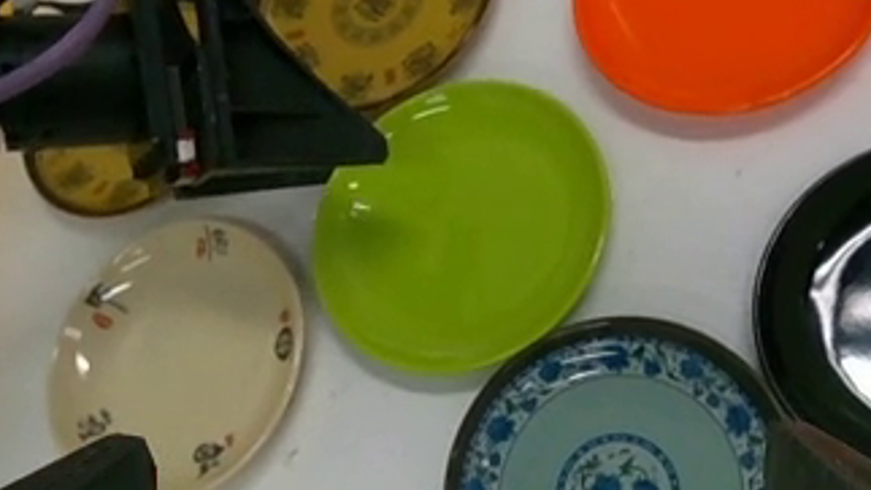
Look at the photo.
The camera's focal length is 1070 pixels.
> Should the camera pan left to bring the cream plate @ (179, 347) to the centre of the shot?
Yes
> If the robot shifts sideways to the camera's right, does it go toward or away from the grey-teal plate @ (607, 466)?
Toward
